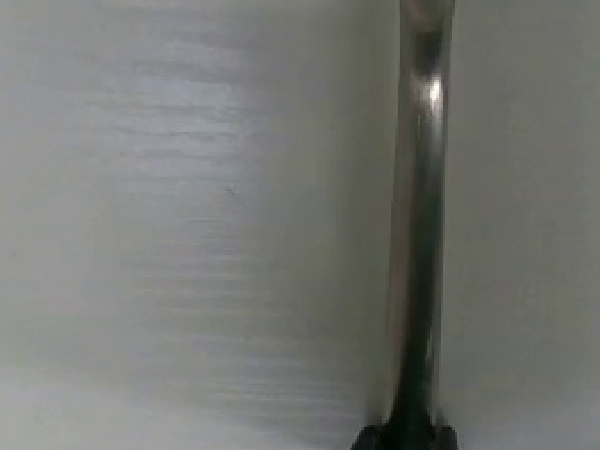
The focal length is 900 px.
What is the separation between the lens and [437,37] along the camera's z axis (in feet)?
0.326

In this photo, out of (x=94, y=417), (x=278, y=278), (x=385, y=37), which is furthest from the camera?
(x=94, y=417)

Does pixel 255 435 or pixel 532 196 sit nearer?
pixel 532 196

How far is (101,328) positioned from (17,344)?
0.013 metres

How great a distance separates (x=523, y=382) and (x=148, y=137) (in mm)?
65

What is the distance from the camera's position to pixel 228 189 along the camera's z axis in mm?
118

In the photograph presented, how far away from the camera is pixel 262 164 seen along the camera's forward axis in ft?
0.379

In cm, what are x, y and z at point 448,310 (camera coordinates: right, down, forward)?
(2.1, 1.2, 12.5)

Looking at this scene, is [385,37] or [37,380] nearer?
[385,37]

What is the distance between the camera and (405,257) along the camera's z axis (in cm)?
11.9

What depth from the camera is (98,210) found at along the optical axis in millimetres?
122

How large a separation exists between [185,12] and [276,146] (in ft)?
0.061

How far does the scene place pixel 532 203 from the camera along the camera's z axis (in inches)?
4.49

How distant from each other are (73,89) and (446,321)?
0.057 m

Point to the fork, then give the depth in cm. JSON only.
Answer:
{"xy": [426, 130], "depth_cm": 10.7}

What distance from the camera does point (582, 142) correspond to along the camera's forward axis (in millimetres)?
108

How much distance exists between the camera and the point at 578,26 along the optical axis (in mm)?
100

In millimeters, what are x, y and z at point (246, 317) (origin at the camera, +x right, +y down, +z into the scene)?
(-7, 13, 130)
